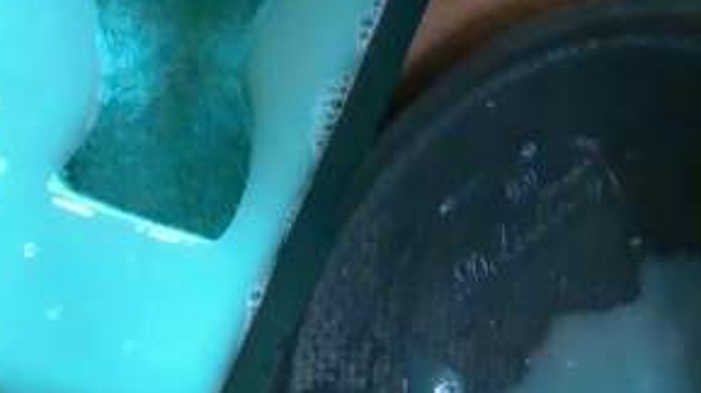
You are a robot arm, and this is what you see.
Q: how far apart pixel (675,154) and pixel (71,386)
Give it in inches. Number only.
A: 10.7
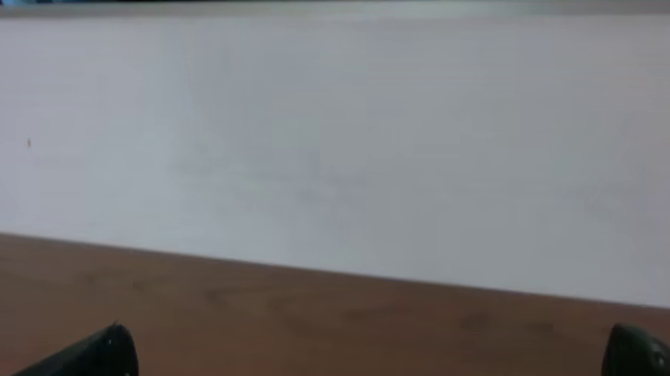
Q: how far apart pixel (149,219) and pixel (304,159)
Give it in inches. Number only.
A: 10.9
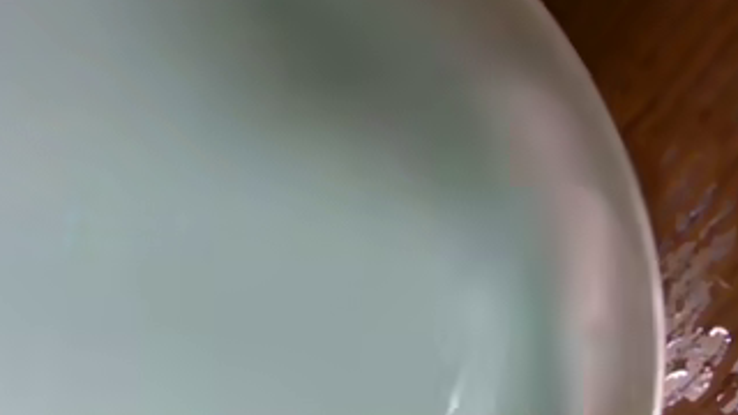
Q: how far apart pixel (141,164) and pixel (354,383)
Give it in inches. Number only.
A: 2.2
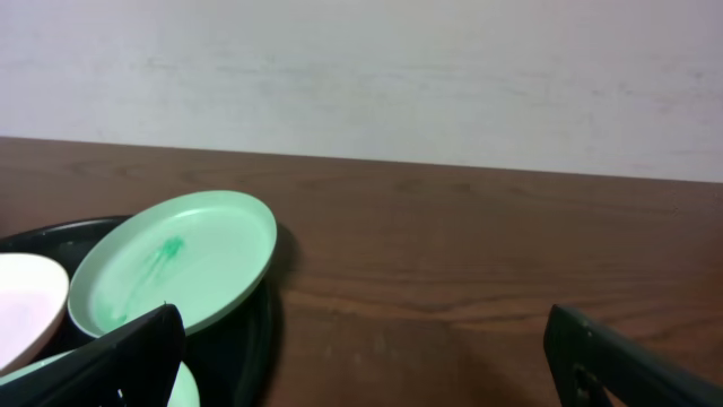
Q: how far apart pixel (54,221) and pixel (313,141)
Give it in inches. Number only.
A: 14.3
